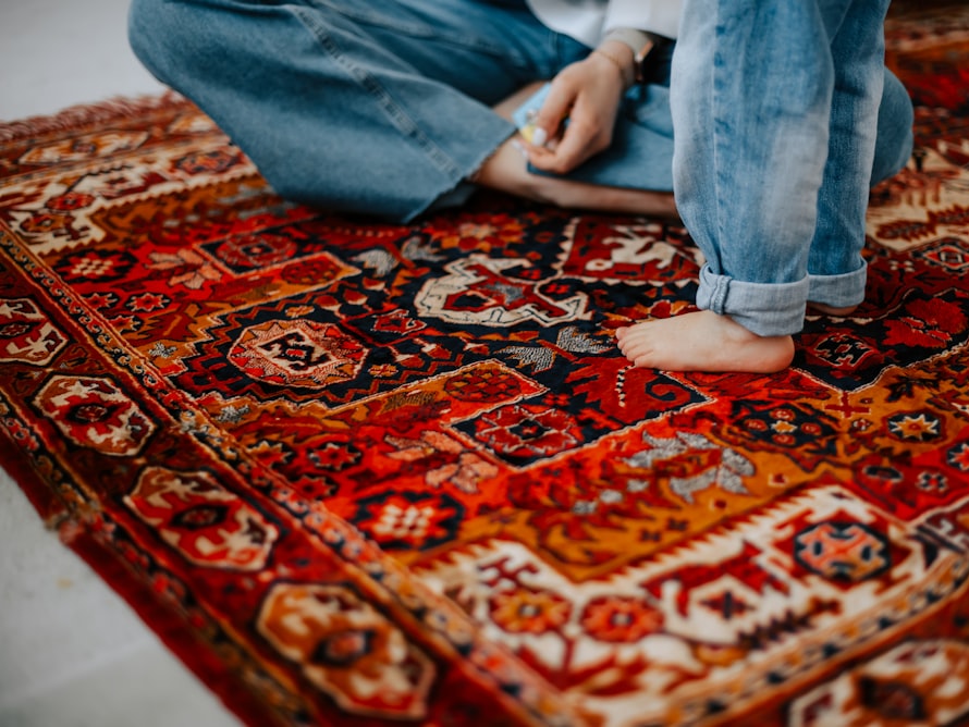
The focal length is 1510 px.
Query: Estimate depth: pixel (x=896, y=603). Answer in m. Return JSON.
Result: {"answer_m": 1.12}
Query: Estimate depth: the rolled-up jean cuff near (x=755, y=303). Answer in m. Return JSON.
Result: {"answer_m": 1.31}
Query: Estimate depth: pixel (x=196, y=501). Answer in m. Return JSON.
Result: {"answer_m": 1.22}
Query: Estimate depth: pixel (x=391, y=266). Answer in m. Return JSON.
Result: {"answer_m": 1.57}
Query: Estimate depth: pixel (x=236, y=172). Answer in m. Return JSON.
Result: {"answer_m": 1.82}
